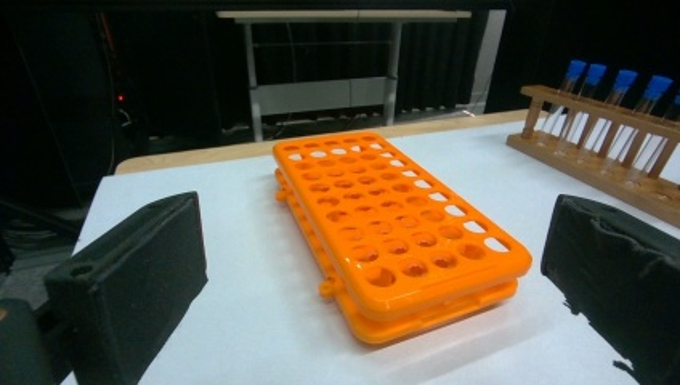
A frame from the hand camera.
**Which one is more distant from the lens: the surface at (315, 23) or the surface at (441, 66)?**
The surface at (441, 66) is farther.

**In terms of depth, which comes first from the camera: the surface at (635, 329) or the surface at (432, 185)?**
The surface at (635, 329) is nearer the lens.

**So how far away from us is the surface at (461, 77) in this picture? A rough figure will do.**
2639 mm.

